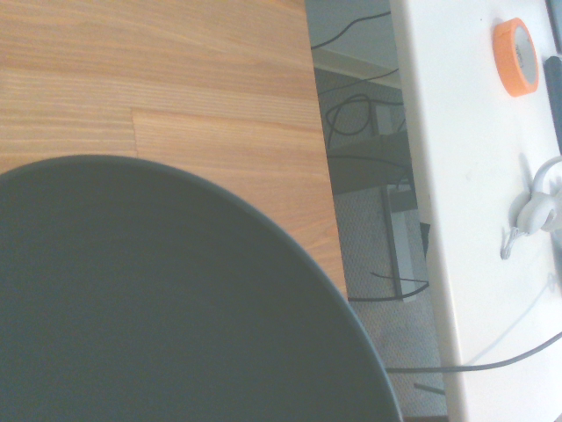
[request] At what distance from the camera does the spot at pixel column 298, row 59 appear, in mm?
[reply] Close to 436 millimeters.
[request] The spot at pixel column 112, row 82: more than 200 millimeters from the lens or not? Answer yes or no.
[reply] Yes
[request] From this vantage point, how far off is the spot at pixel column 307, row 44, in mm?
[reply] I'd say 450 millimeters.
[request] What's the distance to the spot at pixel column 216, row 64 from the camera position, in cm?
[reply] That's 37 centimeters.
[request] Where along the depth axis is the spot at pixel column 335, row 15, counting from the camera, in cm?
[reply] 149 centimeters from the camera.
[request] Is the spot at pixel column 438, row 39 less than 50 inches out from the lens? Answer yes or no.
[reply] Yes
